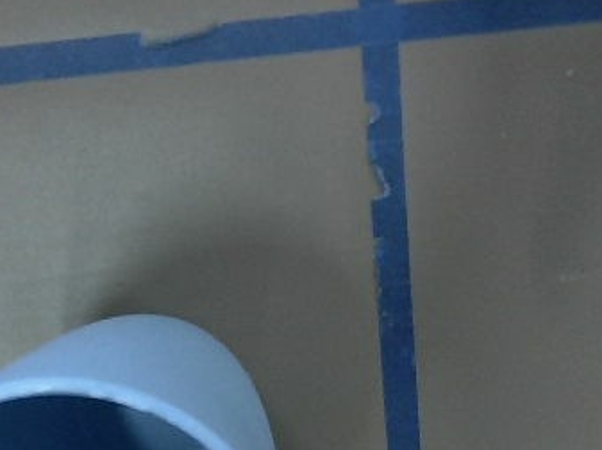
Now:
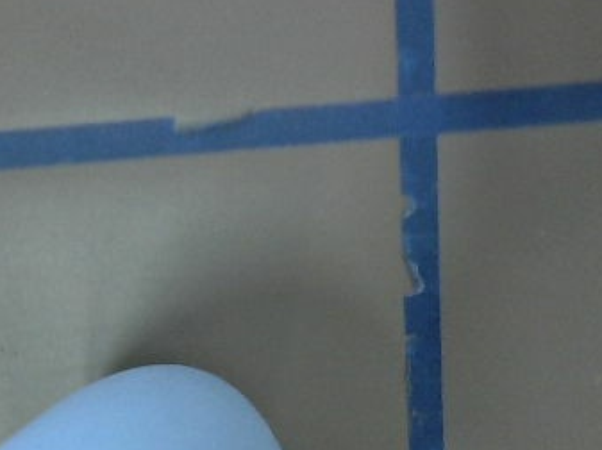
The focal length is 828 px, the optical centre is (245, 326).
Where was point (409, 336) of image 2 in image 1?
[375, 244]
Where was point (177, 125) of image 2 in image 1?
[145, 40]
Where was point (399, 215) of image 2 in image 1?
[364, 121]
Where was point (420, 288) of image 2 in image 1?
[386, 192]
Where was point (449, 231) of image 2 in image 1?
[411, 139]
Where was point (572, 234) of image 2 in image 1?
[531, 140]
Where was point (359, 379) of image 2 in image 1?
[328, 287]
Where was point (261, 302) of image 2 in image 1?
[231, 213]
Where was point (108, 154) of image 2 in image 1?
[77, 69]
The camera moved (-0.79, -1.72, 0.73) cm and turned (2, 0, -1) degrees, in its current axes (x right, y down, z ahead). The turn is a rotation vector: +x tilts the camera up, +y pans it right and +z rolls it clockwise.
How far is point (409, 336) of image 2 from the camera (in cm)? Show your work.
In image 1: (375, 244)
Lens distortion: small
With the camera's turn undone = (375, 244) rotated by (-2, 0, 1) degrees = (376, 275)
Shift in y = 275 - 336 = -61 px
Pixels from centre = 275 - 326 = -51 px
Depth = (focal length × move down - pixels from centre × move ahead) / shift = (828 × (-1.72) - (-51) × 0.73) / (-61) = (-1424.16 - (-37.23)) / (-61) = -1386.93 / (-61) = 22.7 cm
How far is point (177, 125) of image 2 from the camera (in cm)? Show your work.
In image 1: (145, 40)
Lens distortion: small
With the camera's turn undone = (145, 40) rotated by (-2, 0, 1) degrees = (151, 70)
Shift in y = 70 - 125 = -55 px
Pixels from centre = 70 - 326 = -256 px
Depth = (focal length × move down - pixels from centre × move ahead) / shift = (828 × (-1.72) - (-256) × 0.73) / (-55) = (-1424.16 - (-186.88)) / (-55) = -1237.28 / (-55) = 22.5 cm
